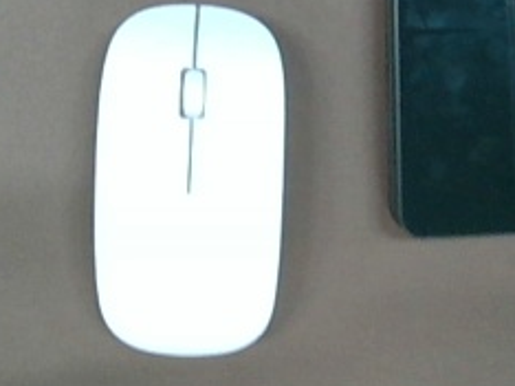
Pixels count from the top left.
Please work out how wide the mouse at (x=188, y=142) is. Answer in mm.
roughly 56 mm
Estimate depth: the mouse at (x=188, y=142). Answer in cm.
I'd estimate 25.6 cm.
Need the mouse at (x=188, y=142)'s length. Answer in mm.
It comes to about 110 mm.
